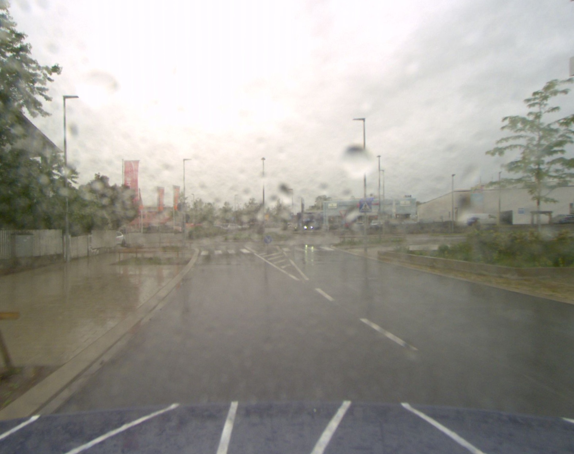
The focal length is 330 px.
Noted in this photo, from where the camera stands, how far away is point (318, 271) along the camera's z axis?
1250 cm

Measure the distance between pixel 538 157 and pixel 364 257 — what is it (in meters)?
7.73

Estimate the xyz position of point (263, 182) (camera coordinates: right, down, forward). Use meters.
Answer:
(-2.47, -3.96, 29.93)

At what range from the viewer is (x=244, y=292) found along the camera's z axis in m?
8.85

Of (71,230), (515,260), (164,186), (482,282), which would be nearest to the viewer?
(482,282)

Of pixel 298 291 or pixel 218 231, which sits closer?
pixel 298 291

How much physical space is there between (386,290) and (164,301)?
18.6 feet

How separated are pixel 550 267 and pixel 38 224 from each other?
1908cm

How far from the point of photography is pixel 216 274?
41.6ft

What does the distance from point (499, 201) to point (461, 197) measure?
585cm

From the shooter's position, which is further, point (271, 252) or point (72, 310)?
point (271, 252)

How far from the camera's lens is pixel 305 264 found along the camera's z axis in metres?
15.4

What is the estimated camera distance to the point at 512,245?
12164mm

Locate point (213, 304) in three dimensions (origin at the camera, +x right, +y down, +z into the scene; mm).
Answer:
(-1760, 1773, 7363)

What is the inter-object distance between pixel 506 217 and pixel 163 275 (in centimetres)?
5414

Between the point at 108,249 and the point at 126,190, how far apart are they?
4537 mm

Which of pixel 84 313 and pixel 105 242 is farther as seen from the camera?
pixel 105 242

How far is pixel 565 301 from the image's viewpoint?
24.8 ft

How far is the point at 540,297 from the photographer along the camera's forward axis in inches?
321

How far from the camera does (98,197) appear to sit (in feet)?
80.1

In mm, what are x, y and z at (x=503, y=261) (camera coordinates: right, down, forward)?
(6317, 1052, 11207)

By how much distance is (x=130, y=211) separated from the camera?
22.7 meters

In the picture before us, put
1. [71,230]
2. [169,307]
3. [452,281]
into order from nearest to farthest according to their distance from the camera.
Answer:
[169,307] < [452,281] < [71,230]
